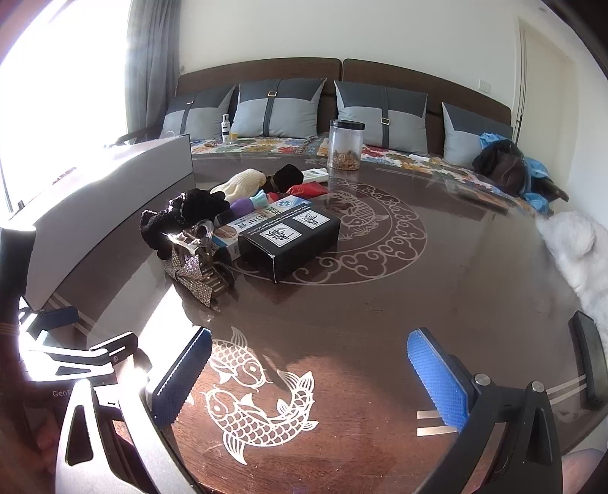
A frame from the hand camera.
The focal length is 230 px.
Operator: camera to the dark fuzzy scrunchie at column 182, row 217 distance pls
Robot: 0.209 m
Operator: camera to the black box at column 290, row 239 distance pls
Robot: 0.222 m
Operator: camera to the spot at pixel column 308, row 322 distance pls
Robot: 0.190 m
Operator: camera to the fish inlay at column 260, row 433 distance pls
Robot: 0.117 m
